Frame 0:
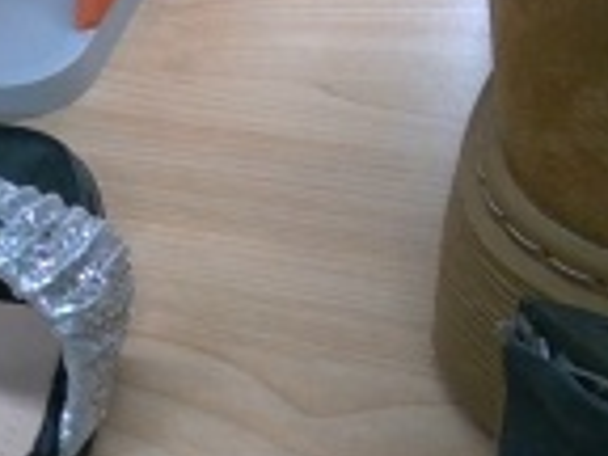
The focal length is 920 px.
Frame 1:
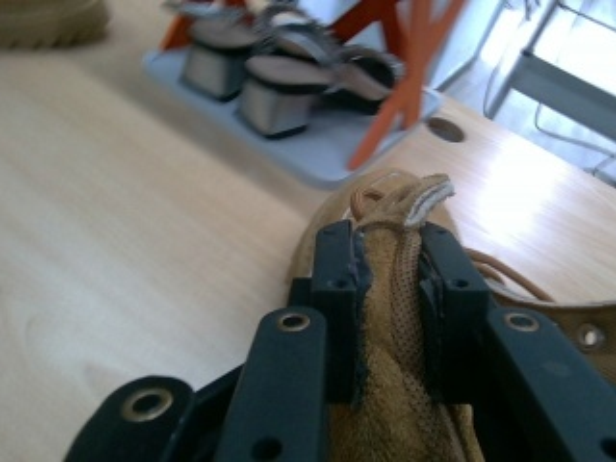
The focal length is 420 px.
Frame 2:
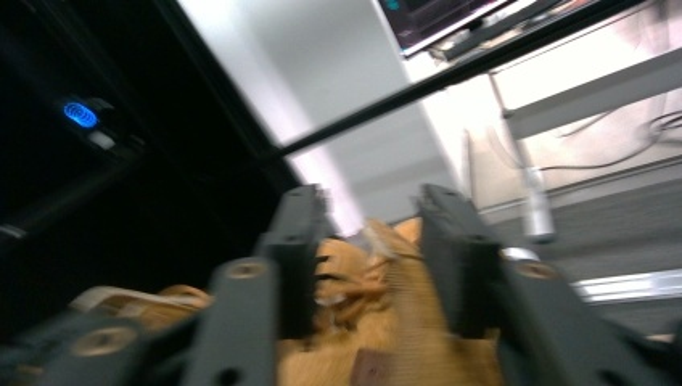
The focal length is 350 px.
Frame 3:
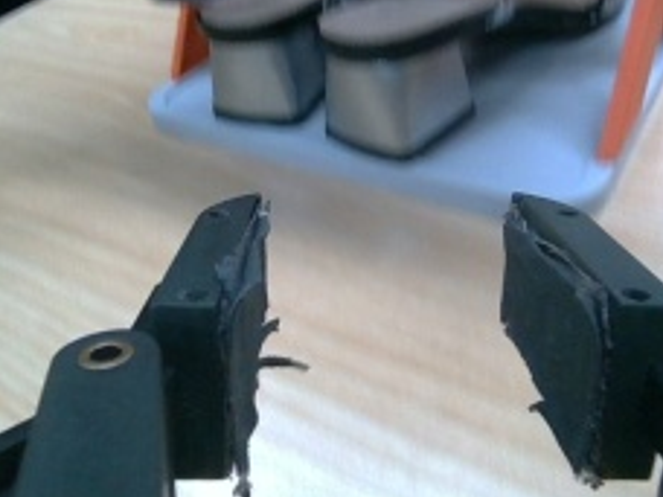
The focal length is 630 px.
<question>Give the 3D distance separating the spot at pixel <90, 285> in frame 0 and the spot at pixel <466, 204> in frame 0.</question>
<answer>71 mm</answer>
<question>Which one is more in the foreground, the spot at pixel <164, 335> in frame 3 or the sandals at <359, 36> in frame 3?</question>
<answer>the spot at pixel <164, 335> in frame 3</answer>
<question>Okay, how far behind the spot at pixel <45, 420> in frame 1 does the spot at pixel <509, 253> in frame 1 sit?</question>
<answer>147 mm</answer>
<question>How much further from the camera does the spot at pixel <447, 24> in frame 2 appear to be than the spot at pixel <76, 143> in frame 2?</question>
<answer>212 mm</answer>
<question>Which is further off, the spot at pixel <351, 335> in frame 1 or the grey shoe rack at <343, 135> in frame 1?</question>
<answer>the grey shoe rack at <343, 135> in frame 1</answer>
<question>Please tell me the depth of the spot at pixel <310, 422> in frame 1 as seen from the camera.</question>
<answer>51 mm</answer>
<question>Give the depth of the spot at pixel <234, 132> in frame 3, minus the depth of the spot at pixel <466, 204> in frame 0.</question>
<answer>126 mm</answer>
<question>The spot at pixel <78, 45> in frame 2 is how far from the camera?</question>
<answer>1123 mm</answer>
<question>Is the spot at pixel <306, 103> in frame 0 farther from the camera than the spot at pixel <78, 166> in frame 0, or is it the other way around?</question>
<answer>the spot at pixel <306, 103> in frame 0</answer>
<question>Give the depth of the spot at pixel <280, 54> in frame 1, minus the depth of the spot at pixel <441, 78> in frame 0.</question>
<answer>111 mm</answer>
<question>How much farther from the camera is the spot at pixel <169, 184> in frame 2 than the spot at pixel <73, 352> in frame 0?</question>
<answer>1149 mm</answer>
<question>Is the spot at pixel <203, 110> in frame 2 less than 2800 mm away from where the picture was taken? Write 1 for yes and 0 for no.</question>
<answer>1</answer>
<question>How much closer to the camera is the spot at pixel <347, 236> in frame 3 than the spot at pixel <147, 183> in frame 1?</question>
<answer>71 mm</answer>
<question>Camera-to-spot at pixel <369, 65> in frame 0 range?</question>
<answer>279 mm</answer>
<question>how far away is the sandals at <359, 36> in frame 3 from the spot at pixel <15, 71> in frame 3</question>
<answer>317 mm</answer>
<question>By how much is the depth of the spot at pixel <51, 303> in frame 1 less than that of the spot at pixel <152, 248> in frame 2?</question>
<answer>958 mm</answer>
